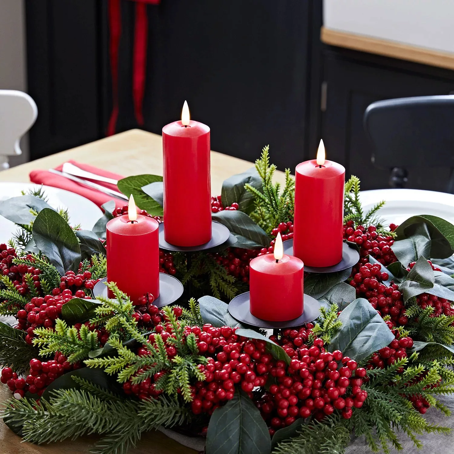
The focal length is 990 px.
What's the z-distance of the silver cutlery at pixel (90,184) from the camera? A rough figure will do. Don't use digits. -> One thousand four hundred nine millimetres
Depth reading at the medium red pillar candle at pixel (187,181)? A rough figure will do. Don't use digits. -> Nine hundred eighty-three millimetres
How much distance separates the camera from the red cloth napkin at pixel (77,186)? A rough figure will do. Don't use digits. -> One thousand three hundred ninety-five millimetres
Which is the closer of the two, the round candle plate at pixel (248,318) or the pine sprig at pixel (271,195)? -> The round candle plate
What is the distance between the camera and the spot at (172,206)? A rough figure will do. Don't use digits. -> Nine hundred eighty-nine millimetres
